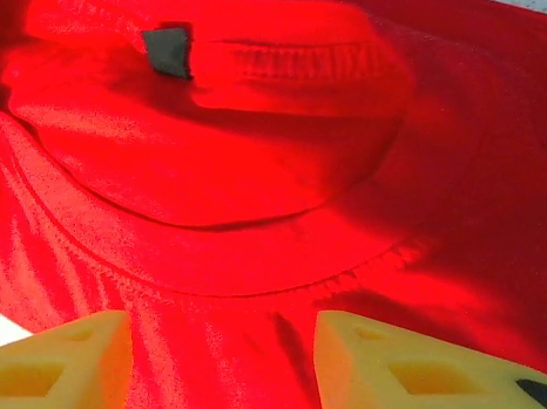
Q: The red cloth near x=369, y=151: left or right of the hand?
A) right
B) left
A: A)
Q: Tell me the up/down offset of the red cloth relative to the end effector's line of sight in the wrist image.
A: up 1.6 cm
